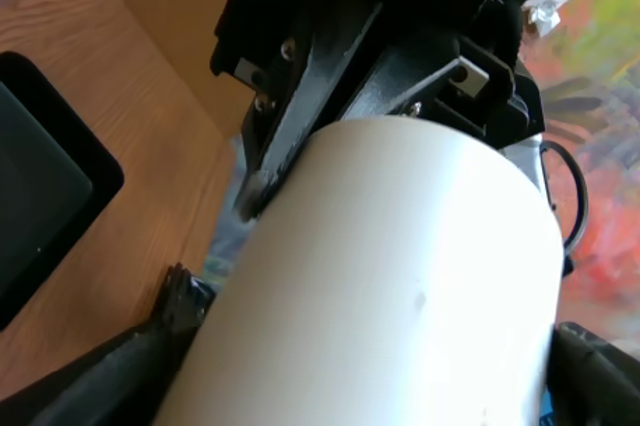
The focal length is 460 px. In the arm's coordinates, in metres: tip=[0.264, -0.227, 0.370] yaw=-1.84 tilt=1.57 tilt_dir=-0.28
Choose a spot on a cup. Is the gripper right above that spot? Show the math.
Cup: at (389, 289)
Going straight down, the gripper lands at: (357, 337)
Error right in the picture ~ -0.022 m (measured in the arm's xy plane; from this camera angle, the point appears right of the landing spot)
Error up in the picture ~ -0.017 m (measured in the arm's xy plane; from this camera angle, the point appears above the landing spot)
Picture right, in the arm's axes = (cos(yaw), sin(yaw)) = (cos(-1.84), sin(-1.84)) = (-0.266, -0.964)
Picture up, in the arm's axes = (-sin(yaw), cos(yaw)) = (0.964, -0.266)
Move = error right * picture right + error up * picture up = -0.022 * (-0.266, -0.964) + (-0.017) * (0.964, -0.266) = (-0.011, 0.026) m
Goal = tip + move = (0.264, -0.227) + (-0.011, 0.026) = (0.253, -0.201) m
Length of the move = sqrt((-0.011)**2 + 0.026**2) = 0.028 m
Lined up (within 0.02 m)? 0.028 >= 0.02, so no
